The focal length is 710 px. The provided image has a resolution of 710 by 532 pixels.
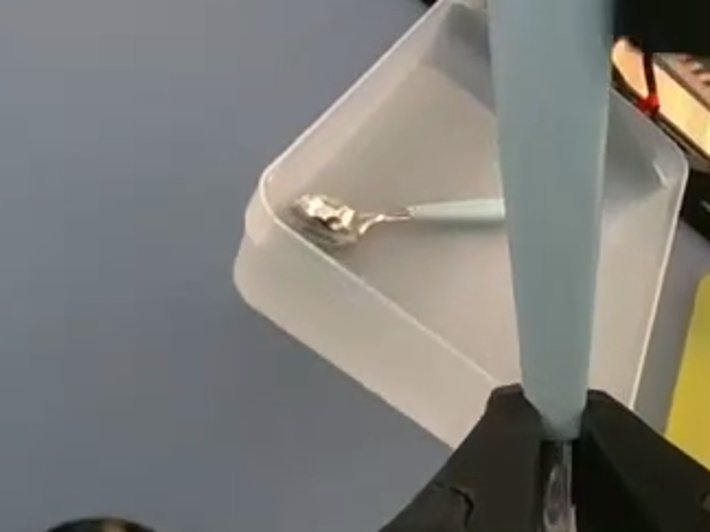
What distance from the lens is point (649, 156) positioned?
0.460m

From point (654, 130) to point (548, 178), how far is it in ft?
1.424

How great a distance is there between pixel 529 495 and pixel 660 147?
44.4 centimetres

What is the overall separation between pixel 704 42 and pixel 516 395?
5.3 cm

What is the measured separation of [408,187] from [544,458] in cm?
33.0

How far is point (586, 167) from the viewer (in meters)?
0.069

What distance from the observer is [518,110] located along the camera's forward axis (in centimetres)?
6.8

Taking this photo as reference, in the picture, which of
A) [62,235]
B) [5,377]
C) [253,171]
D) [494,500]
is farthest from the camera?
[253,171]

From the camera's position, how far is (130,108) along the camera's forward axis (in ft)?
1.159

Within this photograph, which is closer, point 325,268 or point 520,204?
point 520,204

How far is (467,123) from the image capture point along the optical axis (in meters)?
0.456

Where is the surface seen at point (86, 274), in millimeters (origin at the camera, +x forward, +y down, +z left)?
(304, 4, 103)

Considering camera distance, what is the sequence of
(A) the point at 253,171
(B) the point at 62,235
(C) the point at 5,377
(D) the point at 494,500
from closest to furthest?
1. (D) the point at 494,500
2. (C) the point at 5,377
3. (B) the point at 62,235
4. (A) the point at 253,171

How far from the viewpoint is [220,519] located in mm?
274

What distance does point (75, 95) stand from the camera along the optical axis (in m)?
0.344

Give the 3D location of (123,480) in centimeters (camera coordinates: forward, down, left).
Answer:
(26.9, 7.7, 8.0)

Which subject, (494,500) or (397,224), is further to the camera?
(397,224)

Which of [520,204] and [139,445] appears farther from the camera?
[139,445]

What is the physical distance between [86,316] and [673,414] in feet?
1.036

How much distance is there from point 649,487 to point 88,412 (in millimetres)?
246

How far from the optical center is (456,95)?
0.464m

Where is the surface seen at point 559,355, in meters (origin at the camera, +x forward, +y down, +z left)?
(0.082, 0.011, -0.024)

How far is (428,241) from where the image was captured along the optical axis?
0.387 metres
